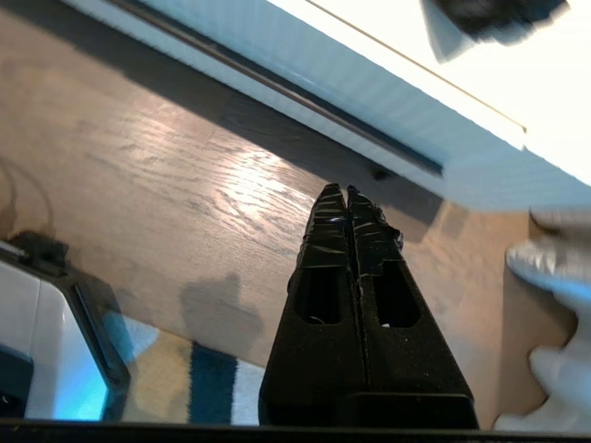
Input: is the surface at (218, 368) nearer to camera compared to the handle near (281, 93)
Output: nope
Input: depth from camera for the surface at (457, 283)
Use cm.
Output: Close to 83.4 cm.
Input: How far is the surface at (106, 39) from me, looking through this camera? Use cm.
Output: About 73.8 cm from the camera.
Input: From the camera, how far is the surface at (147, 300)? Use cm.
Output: 75.5 cm.
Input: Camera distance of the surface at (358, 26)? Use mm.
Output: That's 376 mm.
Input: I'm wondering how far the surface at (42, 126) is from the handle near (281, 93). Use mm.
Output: About 480 mm, straight-line.
